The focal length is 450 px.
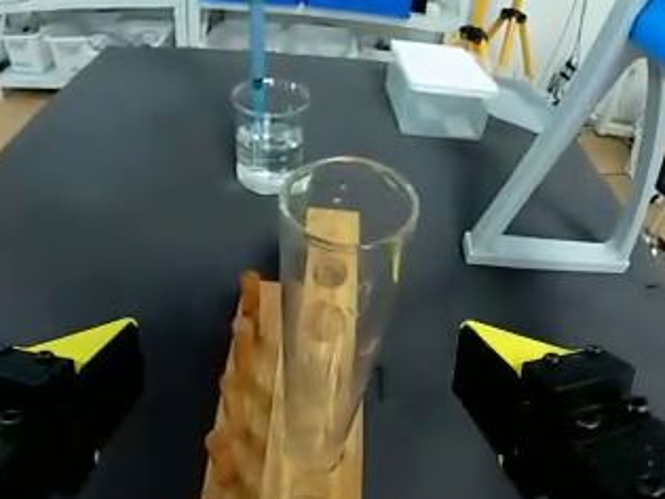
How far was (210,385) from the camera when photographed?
10.01 inches

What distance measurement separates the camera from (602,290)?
1.097ft

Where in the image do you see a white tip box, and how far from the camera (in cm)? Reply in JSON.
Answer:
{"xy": [442, 85], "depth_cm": 43.6}

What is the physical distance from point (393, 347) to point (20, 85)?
2.420 m

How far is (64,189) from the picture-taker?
353 millimetres

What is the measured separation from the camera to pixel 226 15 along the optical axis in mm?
1867

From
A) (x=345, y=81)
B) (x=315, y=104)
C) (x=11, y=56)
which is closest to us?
(x=315, y=104)

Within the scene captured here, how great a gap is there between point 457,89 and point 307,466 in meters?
0.406

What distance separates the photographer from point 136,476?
205mm

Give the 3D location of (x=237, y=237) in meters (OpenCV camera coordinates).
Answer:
(-0.074, -0.008, 0.342)

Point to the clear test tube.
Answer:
(340, 280)

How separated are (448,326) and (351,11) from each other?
1529mm

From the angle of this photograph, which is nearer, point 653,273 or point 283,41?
point 653,273

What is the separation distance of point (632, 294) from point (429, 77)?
305 millimetres

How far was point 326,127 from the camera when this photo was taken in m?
0.472

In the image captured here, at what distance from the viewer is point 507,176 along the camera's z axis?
1.445 ft

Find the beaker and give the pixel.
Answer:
(269, 130)

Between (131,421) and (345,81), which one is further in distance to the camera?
(345,81)

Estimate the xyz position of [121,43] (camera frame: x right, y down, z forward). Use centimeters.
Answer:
(-94.7, -89.4, 167.5)

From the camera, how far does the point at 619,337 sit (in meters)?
0.300
